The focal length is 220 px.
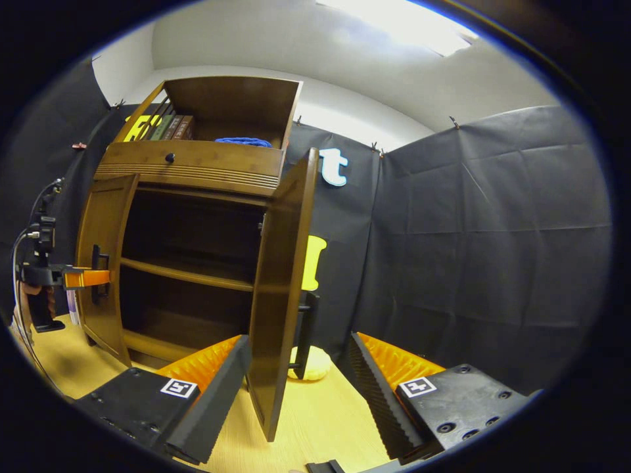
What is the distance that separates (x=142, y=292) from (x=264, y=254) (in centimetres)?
70.3

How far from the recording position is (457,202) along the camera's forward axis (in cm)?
73.9

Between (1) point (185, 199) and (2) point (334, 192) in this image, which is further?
(2) point (334, 192)

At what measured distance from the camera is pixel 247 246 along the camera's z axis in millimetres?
783

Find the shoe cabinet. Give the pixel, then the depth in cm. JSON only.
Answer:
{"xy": [193, 217], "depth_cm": 72.0}

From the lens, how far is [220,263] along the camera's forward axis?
0.74m

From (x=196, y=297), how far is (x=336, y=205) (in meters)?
0.89

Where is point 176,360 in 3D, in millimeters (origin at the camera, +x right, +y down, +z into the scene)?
(-376, 390, 388)

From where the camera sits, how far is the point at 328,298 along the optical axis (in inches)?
44.59

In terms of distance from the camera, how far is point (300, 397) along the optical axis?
42.9 cm

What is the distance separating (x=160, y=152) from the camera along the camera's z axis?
0.40 m

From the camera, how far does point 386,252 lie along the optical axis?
1.07 metres

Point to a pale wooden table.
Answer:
(324,414)

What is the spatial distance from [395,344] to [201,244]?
100.0 centimetres

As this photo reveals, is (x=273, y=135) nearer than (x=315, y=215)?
Yes

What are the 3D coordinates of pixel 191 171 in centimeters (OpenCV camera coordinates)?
(-29.3, -18.0, 41.9)

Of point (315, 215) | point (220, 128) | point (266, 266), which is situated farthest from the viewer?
point (315, 215)

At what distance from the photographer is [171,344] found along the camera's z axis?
456 mm

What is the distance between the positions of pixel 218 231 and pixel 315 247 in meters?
0.53
